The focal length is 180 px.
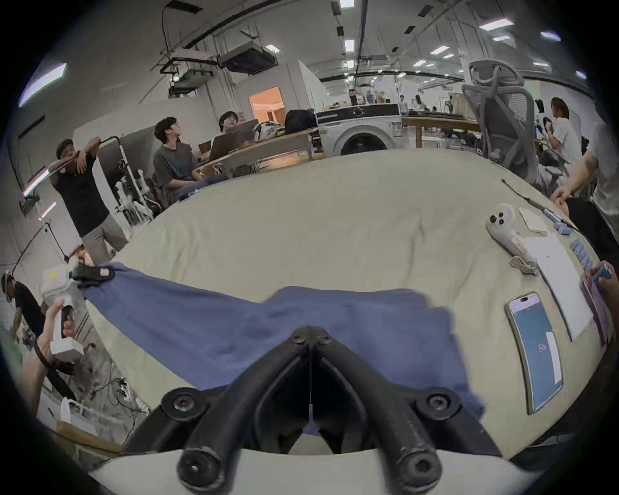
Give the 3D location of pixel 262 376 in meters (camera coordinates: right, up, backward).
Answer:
(-0.020, -0.055, -0.064)

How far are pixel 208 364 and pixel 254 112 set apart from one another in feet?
22.36

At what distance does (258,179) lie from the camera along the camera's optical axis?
34.65 inches

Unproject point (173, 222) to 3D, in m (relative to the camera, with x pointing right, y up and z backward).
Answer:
(-0.626, 0.117, -0.692)

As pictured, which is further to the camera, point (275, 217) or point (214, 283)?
point (275, 217)

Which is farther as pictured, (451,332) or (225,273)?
(225,273)

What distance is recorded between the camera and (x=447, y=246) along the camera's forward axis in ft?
0.77

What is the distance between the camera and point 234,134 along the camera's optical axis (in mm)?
1219

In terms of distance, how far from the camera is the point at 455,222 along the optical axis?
273mm

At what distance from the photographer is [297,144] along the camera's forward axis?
3.793 feet

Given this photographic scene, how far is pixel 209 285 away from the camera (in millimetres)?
293

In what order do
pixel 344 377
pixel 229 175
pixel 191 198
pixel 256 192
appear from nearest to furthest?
pixel 344 377, pixel 256 192, pixel 191 198, pixel 229 175

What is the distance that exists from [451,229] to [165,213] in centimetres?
136.4

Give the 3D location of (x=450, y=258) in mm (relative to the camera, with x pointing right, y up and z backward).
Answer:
(206, -15, -217)

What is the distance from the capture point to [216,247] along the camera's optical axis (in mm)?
395

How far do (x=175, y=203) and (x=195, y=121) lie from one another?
512.3 centimetres

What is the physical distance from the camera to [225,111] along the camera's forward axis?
437.5 centimetres

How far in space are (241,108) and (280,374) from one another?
698.4cm

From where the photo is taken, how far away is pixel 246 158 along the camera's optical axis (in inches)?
48.71

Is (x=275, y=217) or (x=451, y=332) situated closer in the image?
(x=451, y=332)

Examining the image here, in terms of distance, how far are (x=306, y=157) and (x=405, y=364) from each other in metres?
1.50

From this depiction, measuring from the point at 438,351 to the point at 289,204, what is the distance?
0.46m

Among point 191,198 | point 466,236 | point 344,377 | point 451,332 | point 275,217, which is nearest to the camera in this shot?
point 344,377
